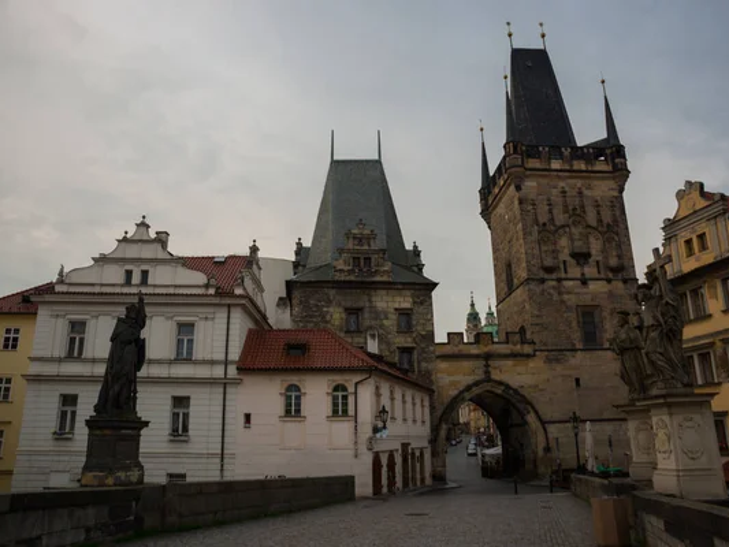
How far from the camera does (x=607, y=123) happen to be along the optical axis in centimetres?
4029

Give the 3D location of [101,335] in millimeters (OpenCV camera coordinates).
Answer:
(-10316, 2445, 23252)

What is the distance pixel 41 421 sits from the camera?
73.3ft

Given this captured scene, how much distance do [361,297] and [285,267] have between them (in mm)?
16820

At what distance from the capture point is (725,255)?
22.0 meters

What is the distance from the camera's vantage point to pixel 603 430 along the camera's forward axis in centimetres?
3289

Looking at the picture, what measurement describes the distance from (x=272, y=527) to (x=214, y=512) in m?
1.14

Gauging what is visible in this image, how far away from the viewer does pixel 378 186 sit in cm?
3869

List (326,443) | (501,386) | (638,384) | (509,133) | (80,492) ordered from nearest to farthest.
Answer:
(80,492) → (638,384) → (326,443) → (501,386) → (509,133)

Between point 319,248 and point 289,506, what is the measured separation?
23.2 metres

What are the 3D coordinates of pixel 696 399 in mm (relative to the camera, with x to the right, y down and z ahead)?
(4549, 1732, 8152)

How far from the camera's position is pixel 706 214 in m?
22.9

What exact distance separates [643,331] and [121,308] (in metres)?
19.9

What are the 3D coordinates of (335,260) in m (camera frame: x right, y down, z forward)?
(-1.63, -0.74, 33.71)

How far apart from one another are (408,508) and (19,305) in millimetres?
22670

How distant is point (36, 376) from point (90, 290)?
379cm

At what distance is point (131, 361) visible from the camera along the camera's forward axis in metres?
11.1

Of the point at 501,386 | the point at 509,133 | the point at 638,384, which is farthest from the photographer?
the point at 509,133

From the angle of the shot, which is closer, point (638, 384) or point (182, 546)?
point (182, 546)

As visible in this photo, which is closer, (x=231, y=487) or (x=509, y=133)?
(x=231, y=487)

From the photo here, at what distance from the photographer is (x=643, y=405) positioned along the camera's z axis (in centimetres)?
887

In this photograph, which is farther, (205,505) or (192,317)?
(192,317)

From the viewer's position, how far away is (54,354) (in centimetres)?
2296
